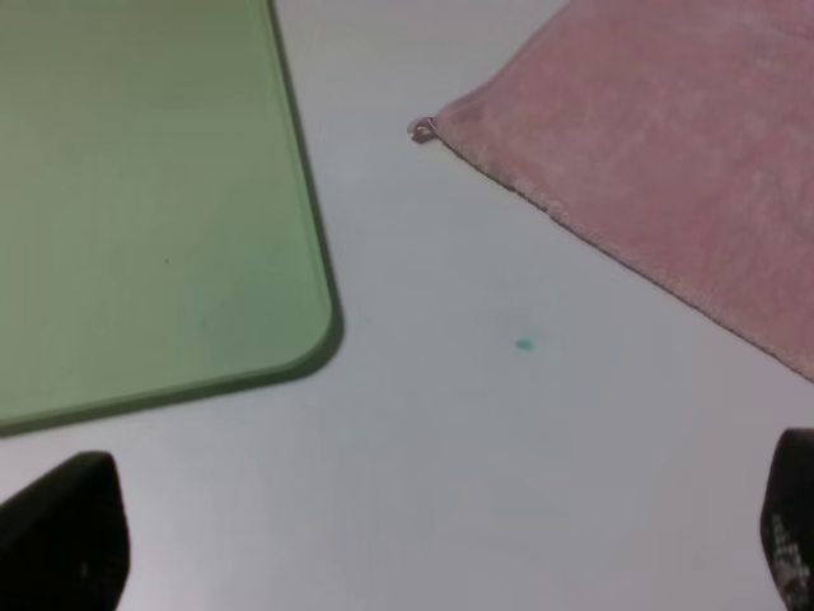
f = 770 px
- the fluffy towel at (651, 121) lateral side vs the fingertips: Right
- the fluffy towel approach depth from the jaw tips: 0.409 metres
